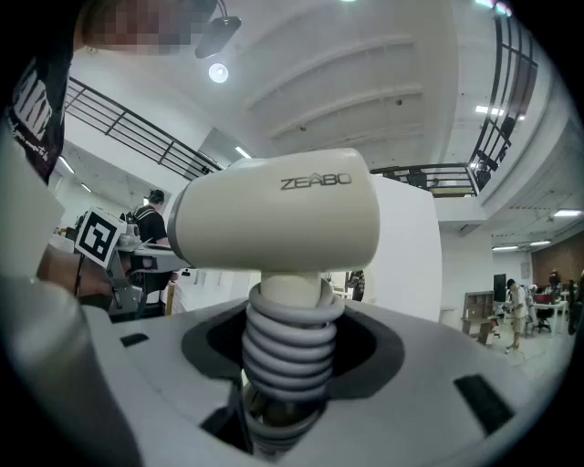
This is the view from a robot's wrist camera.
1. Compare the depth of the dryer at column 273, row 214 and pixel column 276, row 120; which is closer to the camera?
dryer at column 273, row 214
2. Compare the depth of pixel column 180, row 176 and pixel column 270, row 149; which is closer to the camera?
pixel column 180, row 176
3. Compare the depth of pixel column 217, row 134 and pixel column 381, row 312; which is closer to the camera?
pixel column 381, row 312
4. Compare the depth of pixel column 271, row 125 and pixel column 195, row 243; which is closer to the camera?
pixel column 195, row 243
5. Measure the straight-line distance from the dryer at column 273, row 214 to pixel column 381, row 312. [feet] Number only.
0.3
